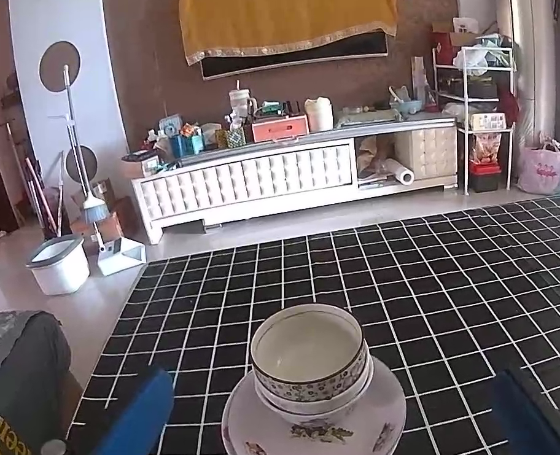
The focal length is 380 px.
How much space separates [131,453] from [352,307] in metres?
0.463

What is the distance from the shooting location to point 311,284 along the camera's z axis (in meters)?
0.588

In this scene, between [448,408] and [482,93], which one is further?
[482,93]

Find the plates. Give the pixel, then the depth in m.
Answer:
[315, 435], 0.312 m

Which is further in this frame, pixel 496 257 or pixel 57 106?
pixel 57 106

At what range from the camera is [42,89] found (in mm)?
1831

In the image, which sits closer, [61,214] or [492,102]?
[492,102]

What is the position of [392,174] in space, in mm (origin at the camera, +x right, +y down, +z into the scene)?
(575, -280, 1875)

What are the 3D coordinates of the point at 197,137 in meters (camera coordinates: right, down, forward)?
(-0.401, -0.430, 1.744)

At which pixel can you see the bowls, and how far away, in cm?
(309,361), 29.6 cm

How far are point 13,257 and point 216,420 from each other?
2731 mm

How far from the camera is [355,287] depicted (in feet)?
1.829

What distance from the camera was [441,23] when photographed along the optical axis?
176.3cm

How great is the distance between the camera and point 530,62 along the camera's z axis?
1.513 metres

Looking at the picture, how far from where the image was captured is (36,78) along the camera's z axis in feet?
5.903

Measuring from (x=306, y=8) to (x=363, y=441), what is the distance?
1.925m

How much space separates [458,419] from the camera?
31.0cm

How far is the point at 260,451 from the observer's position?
0.298 metres

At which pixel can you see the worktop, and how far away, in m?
(508, 287), 0.476 m

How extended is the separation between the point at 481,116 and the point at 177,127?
61.32 inches
